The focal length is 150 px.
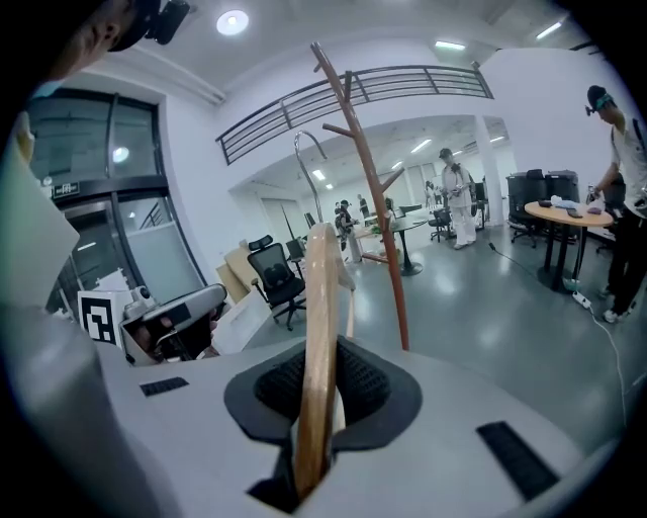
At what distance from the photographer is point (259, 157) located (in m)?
2.657

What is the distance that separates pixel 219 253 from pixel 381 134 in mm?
4126

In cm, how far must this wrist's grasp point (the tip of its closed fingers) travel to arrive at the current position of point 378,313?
184.7

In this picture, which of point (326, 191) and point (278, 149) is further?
point (326, 191)

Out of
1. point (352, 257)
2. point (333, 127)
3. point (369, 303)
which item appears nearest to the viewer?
point (333, 127)

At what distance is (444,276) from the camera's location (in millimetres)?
1824

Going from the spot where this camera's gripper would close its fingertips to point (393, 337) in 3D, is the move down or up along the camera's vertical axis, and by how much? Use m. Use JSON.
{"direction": "down", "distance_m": 0.687}

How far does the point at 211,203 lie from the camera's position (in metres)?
2.464

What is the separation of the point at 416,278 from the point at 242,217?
3.734 meters

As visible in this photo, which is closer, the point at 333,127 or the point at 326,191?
the point at 333,127

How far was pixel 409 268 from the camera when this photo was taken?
2288mm

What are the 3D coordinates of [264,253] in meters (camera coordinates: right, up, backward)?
(-0.934, 0.101, -2.221)

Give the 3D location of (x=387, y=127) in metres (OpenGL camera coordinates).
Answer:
(1.250, 2.686, -2.413)

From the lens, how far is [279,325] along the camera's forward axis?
213.6 cm

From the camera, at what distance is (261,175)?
302.9 cm

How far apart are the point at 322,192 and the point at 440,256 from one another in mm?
5492

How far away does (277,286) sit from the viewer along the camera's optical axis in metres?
2.242

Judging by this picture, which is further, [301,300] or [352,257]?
[352,257]

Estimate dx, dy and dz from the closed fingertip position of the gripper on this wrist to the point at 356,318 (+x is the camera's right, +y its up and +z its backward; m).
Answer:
(0.383, -0.669, -1.711)

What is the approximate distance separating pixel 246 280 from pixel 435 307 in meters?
2.962

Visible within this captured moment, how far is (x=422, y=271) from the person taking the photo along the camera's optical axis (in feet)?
7.125

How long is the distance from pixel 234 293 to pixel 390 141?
5.040m

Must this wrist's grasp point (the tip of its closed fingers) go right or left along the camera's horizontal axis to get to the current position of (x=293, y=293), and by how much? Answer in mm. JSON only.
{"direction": "left", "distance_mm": 398}

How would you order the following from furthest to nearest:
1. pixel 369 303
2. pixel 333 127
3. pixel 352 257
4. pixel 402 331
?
pixel 352 257 → pixel 369 303 → pixel 402 331 → pixel 333 127

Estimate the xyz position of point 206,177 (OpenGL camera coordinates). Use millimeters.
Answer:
(-2377, 1646, -2374)

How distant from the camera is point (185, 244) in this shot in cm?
207.9

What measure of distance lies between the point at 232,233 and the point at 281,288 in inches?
70.49
